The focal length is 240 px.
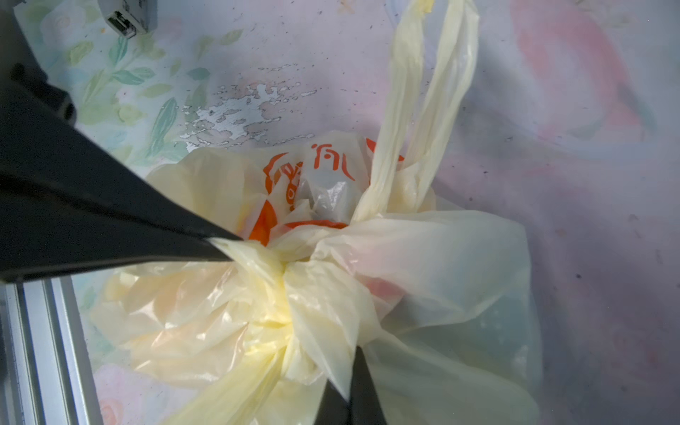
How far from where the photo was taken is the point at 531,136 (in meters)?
0.216

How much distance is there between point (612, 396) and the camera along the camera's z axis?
16.9 centimetres

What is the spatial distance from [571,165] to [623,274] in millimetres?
89

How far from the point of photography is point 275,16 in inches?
11.07

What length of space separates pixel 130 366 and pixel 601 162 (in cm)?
44.6

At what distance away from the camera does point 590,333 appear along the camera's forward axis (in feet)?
0.587

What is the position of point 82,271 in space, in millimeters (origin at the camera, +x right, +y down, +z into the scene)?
(-69, 12, 63)

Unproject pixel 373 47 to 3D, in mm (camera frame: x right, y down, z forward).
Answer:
(30, -178, 262)

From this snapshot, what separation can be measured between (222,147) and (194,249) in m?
0.201

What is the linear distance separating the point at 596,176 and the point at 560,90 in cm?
8.2

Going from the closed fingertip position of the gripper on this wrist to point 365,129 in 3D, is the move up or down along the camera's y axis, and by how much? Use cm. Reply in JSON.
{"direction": "up", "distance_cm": 13.6}

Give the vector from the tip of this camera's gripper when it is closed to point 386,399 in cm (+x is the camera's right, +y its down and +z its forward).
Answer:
(1.9, 2.1, 0.8)

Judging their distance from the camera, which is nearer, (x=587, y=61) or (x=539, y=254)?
(x=539, y=254)

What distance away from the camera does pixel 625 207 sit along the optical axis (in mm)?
195

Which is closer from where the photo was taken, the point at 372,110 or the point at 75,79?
the point at 372,110

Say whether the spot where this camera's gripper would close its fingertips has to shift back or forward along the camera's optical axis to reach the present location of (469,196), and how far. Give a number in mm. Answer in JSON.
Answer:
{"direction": "forward", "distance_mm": 117}

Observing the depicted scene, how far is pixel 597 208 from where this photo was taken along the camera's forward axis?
7.75 inches

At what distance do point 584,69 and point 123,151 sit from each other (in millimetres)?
475

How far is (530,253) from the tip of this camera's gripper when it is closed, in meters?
0.182

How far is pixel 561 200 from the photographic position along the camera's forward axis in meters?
0.202

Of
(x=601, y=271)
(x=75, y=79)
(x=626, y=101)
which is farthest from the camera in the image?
(x=75, y=79)

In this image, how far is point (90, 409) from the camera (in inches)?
8.35

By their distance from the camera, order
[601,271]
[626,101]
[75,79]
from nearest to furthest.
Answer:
[601,271], [626,101], [75,79]

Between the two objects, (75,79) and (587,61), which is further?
(75,79)

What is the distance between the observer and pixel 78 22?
1.029ft

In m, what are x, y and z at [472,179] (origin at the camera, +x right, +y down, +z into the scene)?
(0.114, -0.034, 0.214)

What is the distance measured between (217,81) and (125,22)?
0.141 metres
